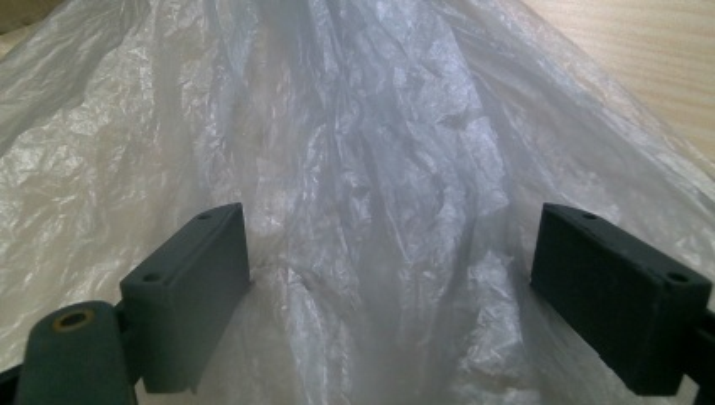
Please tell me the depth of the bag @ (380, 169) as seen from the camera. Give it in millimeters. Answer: 107mm.
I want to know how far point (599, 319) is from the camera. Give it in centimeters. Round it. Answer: 7cm.
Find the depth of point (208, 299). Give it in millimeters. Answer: 75mm.
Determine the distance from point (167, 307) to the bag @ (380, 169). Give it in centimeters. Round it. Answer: 7cm.
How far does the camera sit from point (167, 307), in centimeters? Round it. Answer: 6cm.
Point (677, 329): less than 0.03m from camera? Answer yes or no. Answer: No.
